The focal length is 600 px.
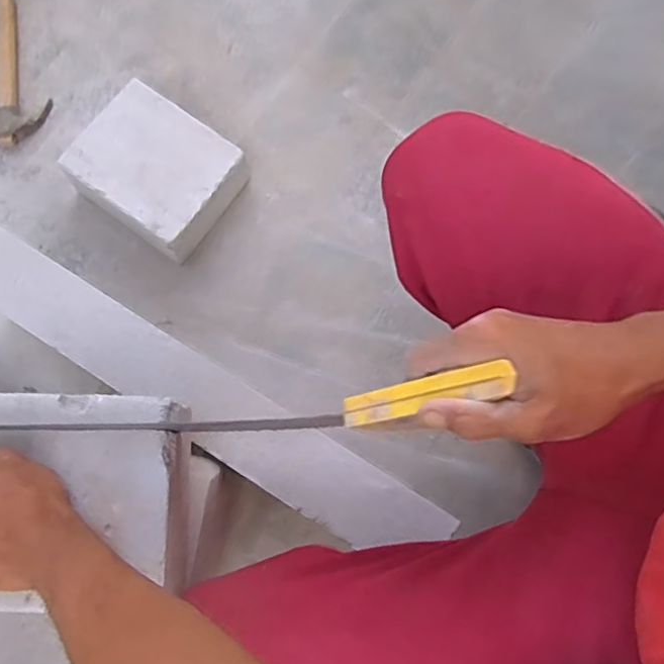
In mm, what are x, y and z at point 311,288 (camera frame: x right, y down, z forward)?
(-30, -56, 809)

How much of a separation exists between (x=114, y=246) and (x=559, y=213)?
57.6cm

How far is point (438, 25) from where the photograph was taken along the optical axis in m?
0.934

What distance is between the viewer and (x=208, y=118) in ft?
2.850

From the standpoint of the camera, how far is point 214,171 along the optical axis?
0.765 meters

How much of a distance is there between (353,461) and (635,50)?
0.729m

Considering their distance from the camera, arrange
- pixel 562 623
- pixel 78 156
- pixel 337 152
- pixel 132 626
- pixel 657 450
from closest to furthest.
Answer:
pixel 132 626, pixel 562 623, pixel 657 450, pixel 78 156, pixel 337 152

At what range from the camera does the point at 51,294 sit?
0.598 metres

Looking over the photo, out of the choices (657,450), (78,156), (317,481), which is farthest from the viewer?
(78,156)

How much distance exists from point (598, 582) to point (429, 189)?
32.4 cm

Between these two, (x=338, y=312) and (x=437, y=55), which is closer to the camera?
(x=338, y=312)

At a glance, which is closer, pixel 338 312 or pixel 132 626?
pixel 132 626

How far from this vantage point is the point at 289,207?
836 mm

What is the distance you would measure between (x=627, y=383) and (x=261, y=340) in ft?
1.667

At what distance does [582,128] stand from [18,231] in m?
0.785

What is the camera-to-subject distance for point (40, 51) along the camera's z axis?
0.887 metres

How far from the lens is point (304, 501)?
548mm

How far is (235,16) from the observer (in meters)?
0.910

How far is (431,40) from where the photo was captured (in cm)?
93.0

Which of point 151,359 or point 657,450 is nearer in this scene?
point 657,450

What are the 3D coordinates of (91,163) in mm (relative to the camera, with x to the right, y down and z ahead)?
(-308, -213, 765)

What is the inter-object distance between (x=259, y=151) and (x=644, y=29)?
0.563m

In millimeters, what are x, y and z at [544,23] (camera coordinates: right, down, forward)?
(297, -435, 921)
